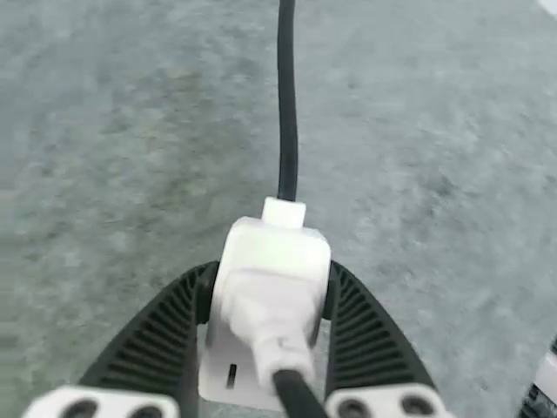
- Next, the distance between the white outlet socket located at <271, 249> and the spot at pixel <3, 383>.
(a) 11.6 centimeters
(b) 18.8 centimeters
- (a) 11.6 centimeters
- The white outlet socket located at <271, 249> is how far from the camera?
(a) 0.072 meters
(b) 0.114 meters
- (b) 0.114 meters
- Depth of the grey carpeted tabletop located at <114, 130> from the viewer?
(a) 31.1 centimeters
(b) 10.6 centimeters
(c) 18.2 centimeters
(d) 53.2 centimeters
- (c) 18.2 centimeters
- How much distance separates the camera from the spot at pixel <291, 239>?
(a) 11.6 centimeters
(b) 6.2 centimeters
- (a) 11.6 centimeters
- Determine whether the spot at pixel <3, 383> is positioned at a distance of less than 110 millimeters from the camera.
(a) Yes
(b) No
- (b) No
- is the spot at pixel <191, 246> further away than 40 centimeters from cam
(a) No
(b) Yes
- (a) No
